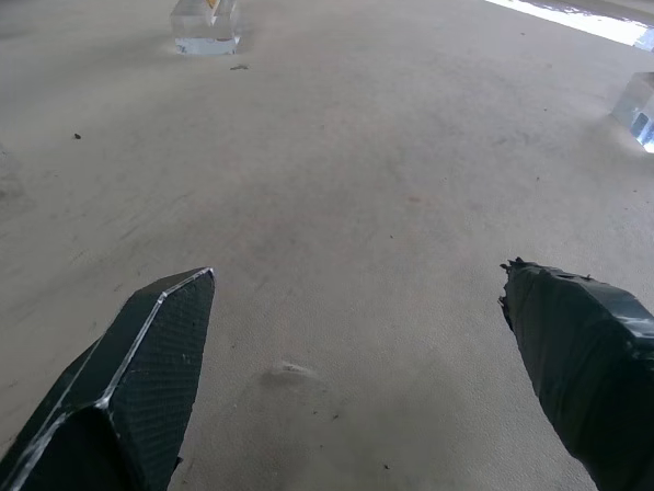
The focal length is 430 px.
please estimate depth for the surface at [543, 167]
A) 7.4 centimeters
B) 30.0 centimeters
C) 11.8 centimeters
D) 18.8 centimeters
D) 18.8 centimeters
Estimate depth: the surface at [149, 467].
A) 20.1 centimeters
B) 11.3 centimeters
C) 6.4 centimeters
C) 6.4 centimeters
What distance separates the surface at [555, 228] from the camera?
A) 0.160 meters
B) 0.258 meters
A) 0.160 meters
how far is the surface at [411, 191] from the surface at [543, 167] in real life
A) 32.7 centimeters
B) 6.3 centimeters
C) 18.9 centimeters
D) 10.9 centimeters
B) 6.3 centimeters
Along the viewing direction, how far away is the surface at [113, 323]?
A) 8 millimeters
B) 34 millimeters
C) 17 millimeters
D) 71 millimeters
D) 71 millimeters
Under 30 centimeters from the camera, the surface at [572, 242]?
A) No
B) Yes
B) Yes
